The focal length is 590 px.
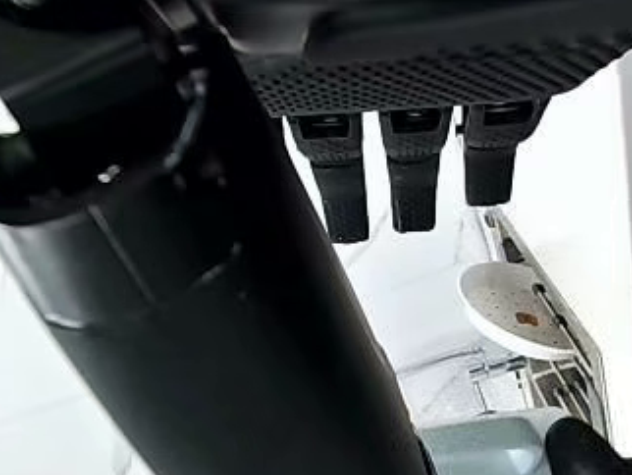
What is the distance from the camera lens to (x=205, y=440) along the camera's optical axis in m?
0.062

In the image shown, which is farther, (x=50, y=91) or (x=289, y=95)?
(x=289, y=95)

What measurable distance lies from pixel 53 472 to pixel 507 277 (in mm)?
745

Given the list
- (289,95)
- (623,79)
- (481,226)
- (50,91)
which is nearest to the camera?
(50,91)

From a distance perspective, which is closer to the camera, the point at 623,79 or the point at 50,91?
the point at 50,91

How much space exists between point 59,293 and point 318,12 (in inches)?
1.33

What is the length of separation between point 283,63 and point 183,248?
0.108 ft

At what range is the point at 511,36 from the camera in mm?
59

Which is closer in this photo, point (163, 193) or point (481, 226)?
point (163, 193)

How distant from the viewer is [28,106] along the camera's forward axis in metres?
0.053

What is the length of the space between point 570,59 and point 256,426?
0.191 feet

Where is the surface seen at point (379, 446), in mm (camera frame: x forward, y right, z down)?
(69, 8, 25)

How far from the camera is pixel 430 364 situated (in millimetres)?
1054

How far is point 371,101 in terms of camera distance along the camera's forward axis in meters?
0.093

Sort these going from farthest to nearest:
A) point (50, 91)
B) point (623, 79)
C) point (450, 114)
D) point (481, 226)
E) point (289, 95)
1. point (481, 226)
2. point (623, 79)
3. point (450, 114)
4. point (289, 95)
5. point (50, 91)

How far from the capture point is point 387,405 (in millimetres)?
71

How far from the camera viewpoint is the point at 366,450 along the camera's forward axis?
6.7cm

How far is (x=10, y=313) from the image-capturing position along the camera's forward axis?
2.671ft

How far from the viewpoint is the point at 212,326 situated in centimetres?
5.7

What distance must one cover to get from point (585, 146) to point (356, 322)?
303 millimetres

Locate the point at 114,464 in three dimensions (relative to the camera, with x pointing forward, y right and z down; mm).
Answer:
(922, -317, 359)

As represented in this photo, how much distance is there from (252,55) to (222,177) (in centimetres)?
1.7

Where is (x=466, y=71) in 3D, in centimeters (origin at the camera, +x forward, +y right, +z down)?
(8.2, 2.0, -2.2)
